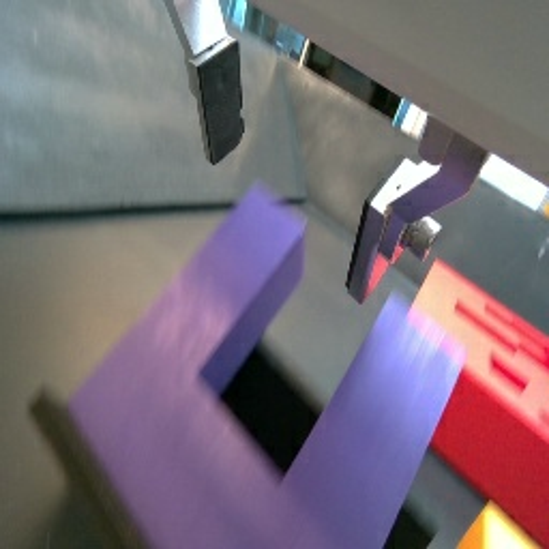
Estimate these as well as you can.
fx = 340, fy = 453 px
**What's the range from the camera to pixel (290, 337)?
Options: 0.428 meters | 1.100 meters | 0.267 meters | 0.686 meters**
0.267 meters

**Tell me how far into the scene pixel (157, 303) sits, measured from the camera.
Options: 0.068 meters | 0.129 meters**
0.129 meters

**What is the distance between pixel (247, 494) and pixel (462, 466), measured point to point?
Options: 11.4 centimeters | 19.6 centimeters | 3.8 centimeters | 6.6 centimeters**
19.6 centimeters

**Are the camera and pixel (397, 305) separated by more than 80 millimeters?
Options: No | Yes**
Yes

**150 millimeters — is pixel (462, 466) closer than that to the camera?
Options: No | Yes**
No

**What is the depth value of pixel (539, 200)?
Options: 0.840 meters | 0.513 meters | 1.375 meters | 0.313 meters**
0.513 meters

